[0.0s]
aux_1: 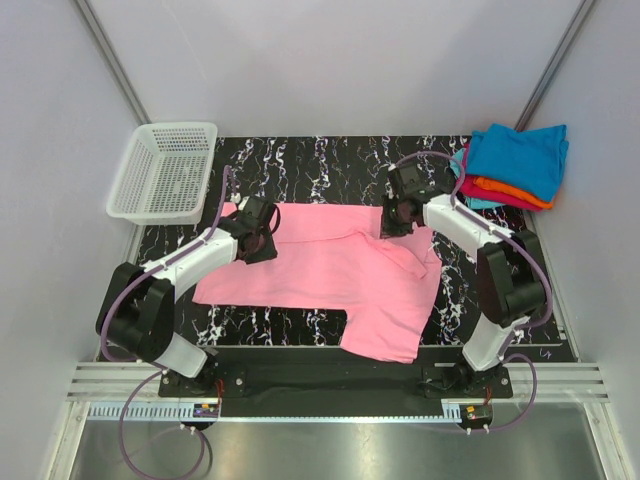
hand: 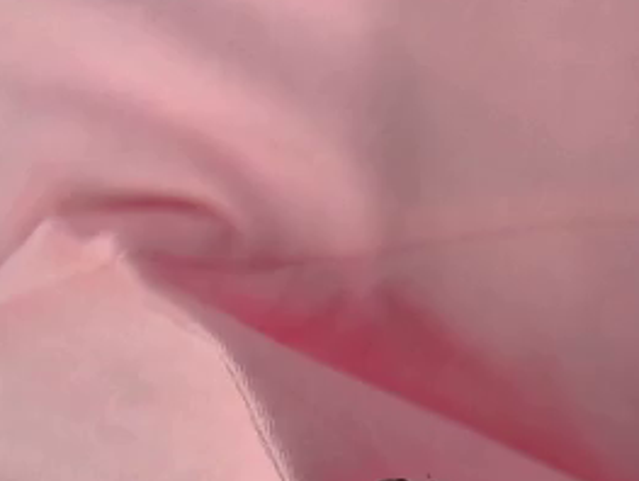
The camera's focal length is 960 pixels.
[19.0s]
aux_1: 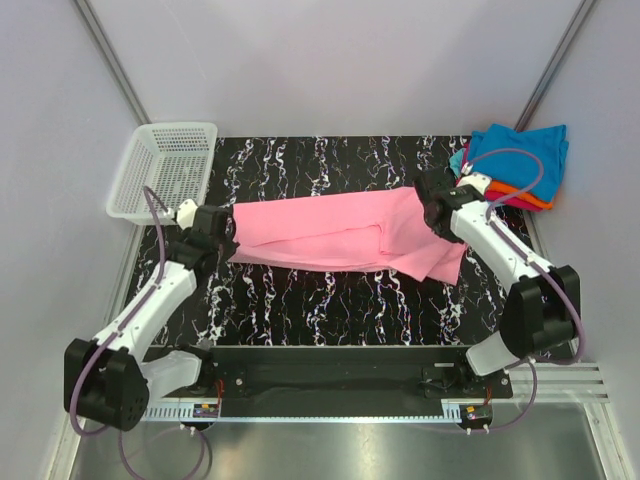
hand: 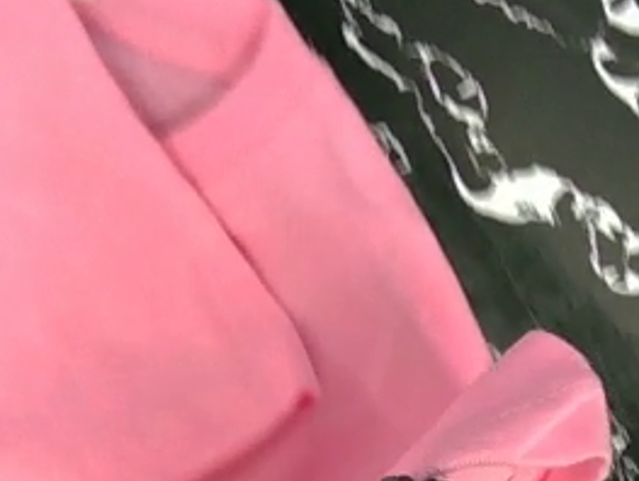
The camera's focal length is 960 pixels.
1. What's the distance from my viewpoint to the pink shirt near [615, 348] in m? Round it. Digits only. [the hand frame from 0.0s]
0.19
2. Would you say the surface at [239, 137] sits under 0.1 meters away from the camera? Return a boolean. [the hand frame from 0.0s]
False
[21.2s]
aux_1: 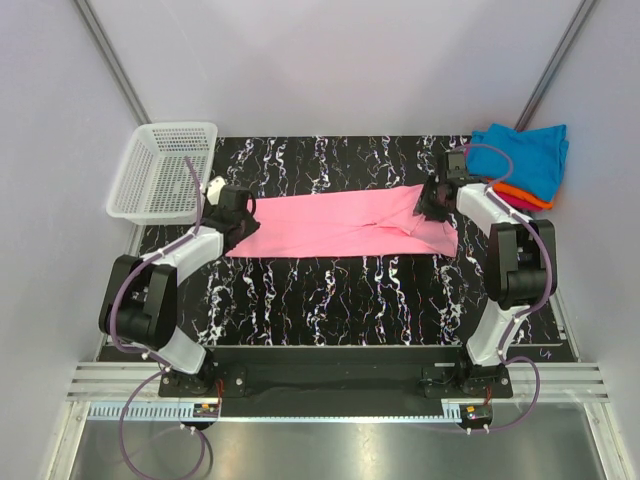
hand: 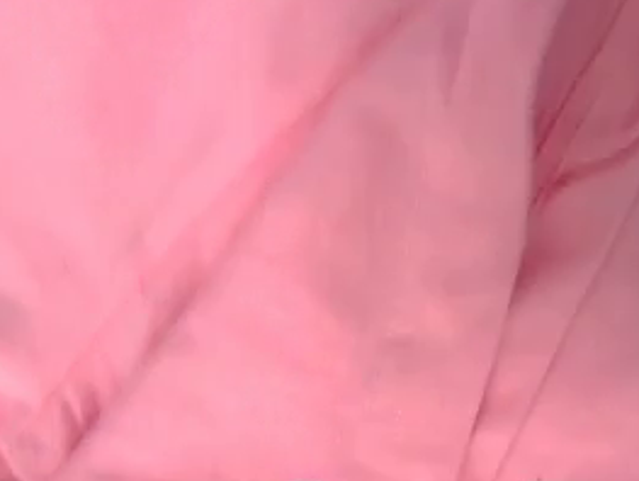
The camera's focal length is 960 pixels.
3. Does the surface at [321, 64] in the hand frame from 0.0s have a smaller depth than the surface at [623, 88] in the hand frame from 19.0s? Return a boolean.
True
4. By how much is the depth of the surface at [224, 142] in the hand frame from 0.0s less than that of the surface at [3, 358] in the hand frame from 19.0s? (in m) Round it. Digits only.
0.06
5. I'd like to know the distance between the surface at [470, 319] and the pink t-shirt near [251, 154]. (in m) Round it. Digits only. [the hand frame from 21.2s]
0.05
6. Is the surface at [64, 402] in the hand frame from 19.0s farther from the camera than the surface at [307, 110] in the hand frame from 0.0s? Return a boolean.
True
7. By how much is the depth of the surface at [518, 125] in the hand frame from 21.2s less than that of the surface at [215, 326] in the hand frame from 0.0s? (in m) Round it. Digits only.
0.04
